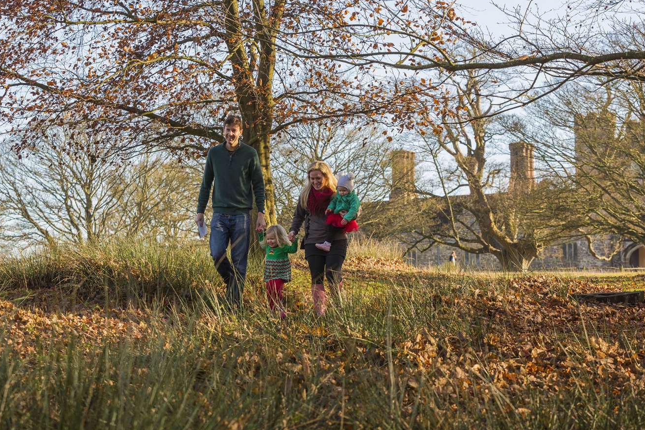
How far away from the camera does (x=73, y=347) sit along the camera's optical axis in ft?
12.9

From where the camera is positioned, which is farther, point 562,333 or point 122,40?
point 122,40

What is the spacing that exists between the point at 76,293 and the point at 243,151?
10.4 feet

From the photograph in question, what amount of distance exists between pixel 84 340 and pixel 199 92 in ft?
23.2

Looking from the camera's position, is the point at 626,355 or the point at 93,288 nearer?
the point at 626,355

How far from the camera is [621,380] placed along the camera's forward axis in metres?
4.38

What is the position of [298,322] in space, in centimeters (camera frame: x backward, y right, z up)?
(-584, -20, -94)

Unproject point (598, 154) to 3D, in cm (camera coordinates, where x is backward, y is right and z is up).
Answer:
(-2120, 894, 196)

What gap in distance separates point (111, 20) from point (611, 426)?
977 centimetres

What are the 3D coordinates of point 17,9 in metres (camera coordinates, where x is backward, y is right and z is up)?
(-10.60, -4.74, 3.20)

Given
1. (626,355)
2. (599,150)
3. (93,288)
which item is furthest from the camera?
(599,150)

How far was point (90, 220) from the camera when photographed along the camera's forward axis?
2326cm

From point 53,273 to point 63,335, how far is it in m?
5.07

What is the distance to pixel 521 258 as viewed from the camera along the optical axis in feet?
75.9

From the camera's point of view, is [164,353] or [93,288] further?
[93,288]

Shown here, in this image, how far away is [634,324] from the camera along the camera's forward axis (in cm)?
669

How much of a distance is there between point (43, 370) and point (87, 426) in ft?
3.81

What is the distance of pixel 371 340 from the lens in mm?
5109

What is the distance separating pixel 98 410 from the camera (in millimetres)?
2877

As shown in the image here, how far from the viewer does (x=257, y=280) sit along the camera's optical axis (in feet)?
30.7

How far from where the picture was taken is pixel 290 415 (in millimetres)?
3085

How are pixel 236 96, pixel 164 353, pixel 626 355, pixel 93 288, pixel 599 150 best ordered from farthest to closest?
pixel 599 150 → pixel 236 96 → pixel 93 288 → pixel 626 355 → pixel 164 353

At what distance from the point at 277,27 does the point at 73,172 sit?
15948 mm
